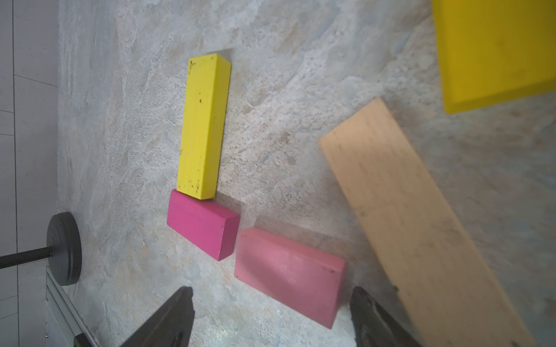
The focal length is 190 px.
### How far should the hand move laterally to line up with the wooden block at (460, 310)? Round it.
0.07 meters right

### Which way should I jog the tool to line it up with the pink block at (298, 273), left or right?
right

